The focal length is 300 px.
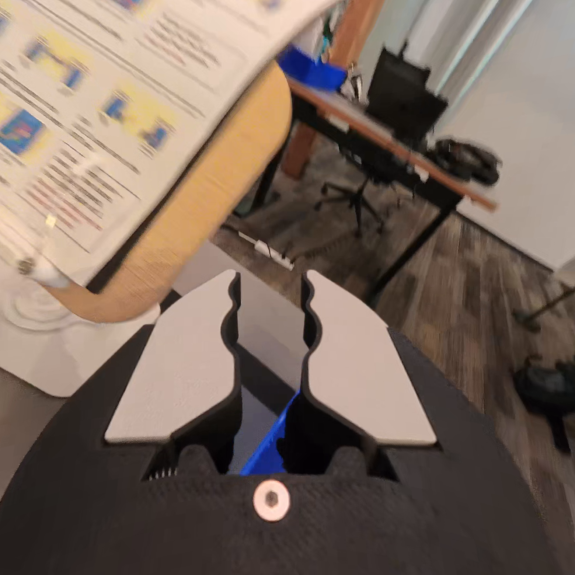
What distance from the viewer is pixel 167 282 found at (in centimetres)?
20.6

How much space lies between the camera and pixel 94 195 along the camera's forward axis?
213mm

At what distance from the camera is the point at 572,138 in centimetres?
324.8

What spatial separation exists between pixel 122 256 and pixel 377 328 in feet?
0.61

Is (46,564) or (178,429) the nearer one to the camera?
(46,564)

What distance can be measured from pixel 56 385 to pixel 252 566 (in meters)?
0.36

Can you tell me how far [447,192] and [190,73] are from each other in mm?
1374

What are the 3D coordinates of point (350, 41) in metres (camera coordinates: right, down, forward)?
(0.423, -1.673, 2.087)

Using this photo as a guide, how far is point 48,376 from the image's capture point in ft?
0.98

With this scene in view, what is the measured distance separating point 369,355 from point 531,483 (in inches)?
78.45

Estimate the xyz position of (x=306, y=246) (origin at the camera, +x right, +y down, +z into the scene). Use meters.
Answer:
(0.124, -0.282, 2.070)

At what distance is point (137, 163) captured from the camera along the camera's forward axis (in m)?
0.22

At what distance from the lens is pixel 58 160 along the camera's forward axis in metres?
0.22

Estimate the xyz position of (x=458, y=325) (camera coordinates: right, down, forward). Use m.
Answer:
(1.211, 0.275, 2.179)

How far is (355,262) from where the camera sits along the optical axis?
7.180 feet

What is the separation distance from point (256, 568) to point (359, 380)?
4.5 cm

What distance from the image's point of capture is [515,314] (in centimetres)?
267.1

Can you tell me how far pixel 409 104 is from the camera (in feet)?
4.50

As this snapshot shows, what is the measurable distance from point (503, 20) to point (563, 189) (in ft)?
5.95
